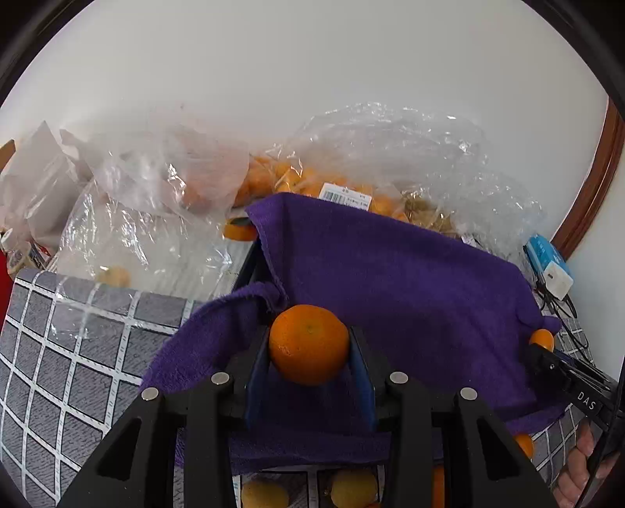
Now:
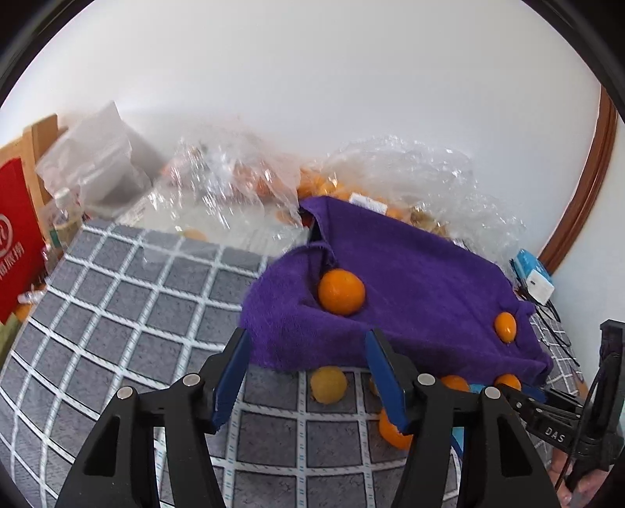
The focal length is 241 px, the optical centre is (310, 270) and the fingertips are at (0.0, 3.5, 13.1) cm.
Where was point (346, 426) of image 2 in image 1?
out of view
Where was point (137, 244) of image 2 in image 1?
[56, 299]
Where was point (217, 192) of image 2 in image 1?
[142, 212]
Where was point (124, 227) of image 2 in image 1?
[49, 275]
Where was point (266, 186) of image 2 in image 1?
[198, 194]
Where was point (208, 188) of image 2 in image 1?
[126, 211]
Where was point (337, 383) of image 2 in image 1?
[273, 507]
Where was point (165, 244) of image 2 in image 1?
[79, 296]
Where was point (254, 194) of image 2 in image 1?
[184, 206]
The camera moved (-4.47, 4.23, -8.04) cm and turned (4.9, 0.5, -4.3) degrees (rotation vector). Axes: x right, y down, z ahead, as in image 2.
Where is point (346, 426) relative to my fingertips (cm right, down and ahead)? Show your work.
Same point in image 1: out of view, so can't triangulate
Depth ≈ 13.6 cm
Right of the camera ≈ 2.4 cm
Down from the camera ≈ 10.5 cm
From the fingertips = (right, down, depth) − fingertips = (2.4, 10.5, 13.6) − (0.0, 3.5, 13.1) = (2.4, 7.0, 0.5) cm
Between the fingers? no
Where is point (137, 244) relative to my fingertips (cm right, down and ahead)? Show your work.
Same point in image 1: (56, 299)
Lens distortion: too large to triangulate
Depth ≈ 18.7 cm
Right of the camera ≈ -16.7 cm
Down from the camera ≈ -2.5 cm
From the fingertips = (right, down, depth) − fingertips = (-16.7, -2.5, 18.7) − (0.0, 3.5, 13.1) = (-16.7, -6.0, 5.6) cm
Between the fingers? no
